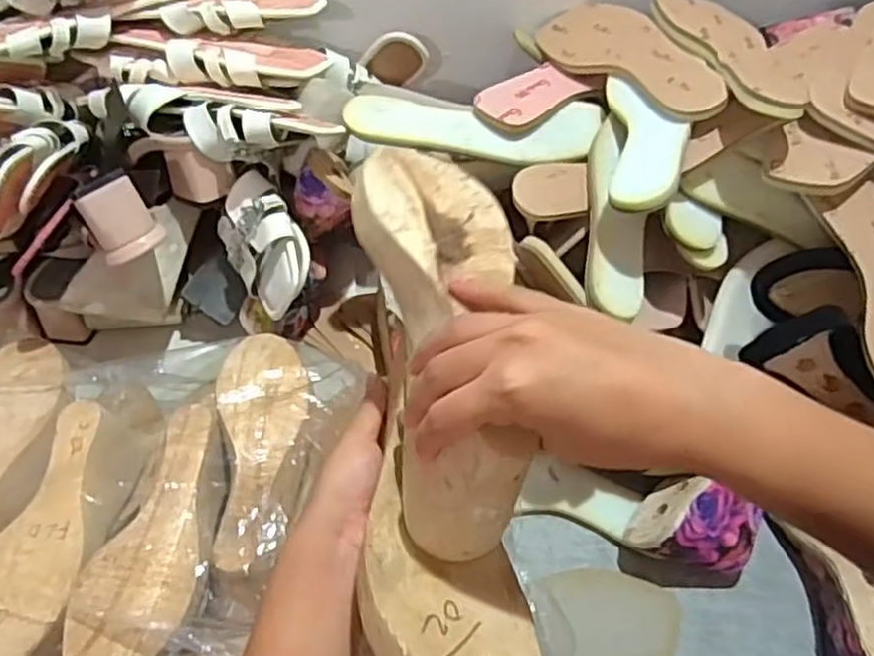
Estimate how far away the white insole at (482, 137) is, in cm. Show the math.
Edge pixels: (342, 119), (599, 129)
Real size ≈ 23.0 cm
Size in the image = √((599 - 342)² + (129 - 119)²) = 257 px
Focal length ≈ 720 px
Depth = focal length × real size / size in the image = 720 × 23.0 / 257 = 64.4 cm
